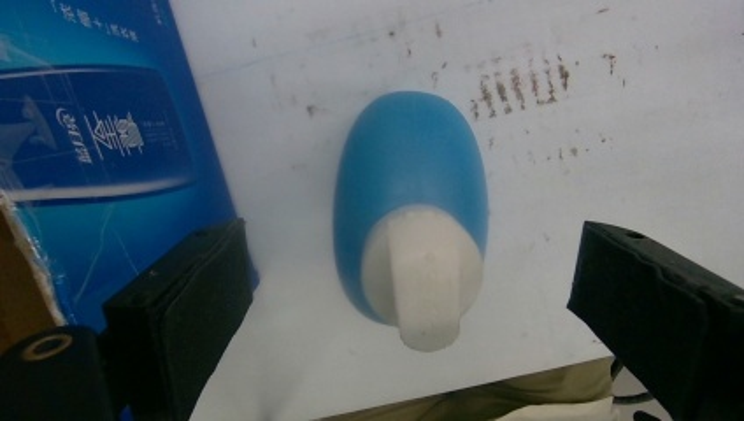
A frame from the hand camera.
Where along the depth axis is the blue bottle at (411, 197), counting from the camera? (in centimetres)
11.4 cm
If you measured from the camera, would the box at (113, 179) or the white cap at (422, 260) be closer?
the white cap
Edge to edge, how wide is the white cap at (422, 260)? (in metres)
0.032 m
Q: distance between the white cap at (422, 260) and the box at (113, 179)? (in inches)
5.6 in
